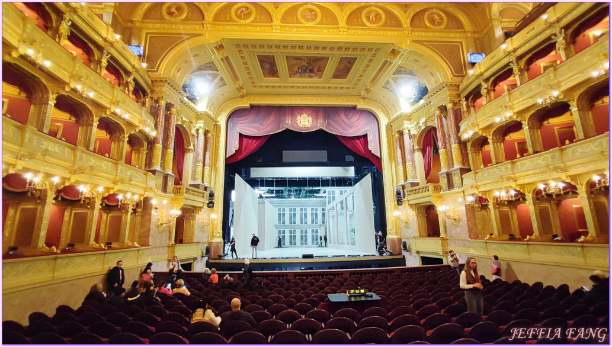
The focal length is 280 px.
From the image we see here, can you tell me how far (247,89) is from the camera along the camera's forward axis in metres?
18.1

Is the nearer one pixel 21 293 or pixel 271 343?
pixel 271 343

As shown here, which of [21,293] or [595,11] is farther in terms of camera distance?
[595,11]

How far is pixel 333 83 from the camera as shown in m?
17.9

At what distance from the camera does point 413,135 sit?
17.2 metres

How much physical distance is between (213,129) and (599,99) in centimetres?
1789

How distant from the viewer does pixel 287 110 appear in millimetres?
18875

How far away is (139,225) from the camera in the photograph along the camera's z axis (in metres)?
12.0

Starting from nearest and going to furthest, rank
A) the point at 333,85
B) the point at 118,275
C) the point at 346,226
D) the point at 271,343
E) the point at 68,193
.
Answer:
the point at 271,343, the point at 118,275, the point at 68,193, the point at 333,85, the point at 346,226

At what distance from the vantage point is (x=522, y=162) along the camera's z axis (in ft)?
33.9

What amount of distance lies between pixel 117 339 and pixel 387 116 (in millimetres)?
18424

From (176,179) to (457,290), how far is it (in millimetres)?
14307

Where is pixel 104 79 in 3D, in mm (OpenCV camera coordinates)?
(-7104, -3333, 9766)

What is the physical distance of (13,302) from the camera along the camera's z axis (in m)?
6.14

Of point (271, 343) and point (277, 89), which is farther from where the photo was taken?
point (277, 89)

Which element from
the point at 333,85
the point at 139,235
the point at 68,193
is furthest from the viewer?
the point at 333,85

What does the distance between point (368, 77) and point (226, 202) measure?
12076 mm

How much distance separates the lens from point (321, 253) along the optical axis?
64.8ft

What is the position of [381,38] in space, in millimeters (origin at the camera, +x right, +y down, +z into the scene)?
(3832, -6894, 14102)

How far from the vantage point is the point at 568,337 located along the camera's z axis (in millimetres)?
3625

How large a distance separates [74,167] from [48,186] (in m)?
0.78

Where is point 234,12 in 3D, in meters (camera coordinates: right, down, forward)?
(-3.44, -7.81, 13.39)

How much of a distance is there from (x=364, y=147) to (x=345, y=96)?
376 cm
